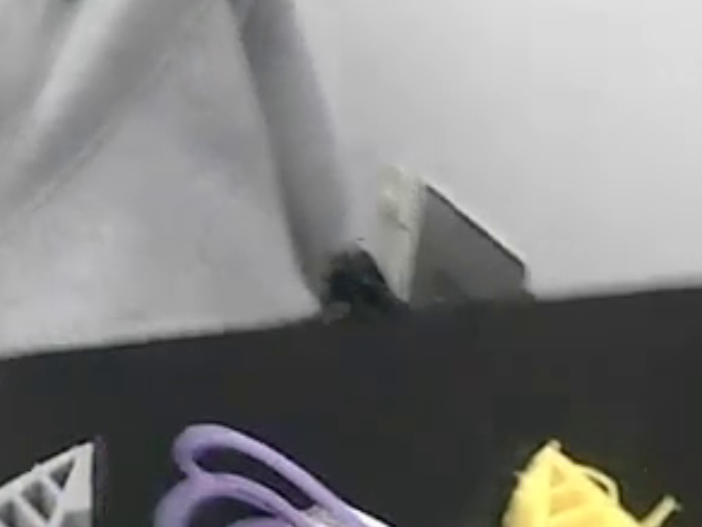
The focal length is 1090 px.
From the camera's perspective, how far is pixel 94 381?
1.606 ft

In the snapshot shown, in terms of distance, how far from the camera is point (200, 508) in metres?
0.421

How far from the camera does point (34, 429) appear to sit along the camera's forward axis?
0.454m

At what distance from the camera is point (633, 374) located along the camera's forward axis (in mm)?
544

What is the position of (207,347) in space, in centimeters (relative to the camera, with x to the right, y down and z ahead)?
(-6.8, 4.1, 52.4)

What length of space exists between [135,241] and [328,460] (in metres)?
0.176

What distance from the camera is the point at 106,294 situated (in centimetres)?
54.8

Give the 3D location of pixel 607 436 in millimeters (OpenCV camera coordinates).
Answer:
(107, 73, 497)

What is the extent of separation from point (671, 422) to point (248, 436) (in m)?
0.186

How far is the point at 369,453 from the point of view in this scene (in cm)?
46.5

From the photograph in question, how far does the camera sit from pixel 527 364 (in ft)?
1.777

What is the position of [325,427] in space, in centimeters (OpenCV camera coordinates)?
(-1.1, 7.1, 48.0)

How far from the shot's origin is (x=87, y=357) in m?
0.503

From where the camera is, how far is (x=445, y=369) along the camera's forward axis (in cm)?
53.0

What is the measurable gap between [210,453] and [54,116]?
209 millimetres

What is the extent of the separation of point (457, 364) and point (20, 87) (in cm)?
26.7
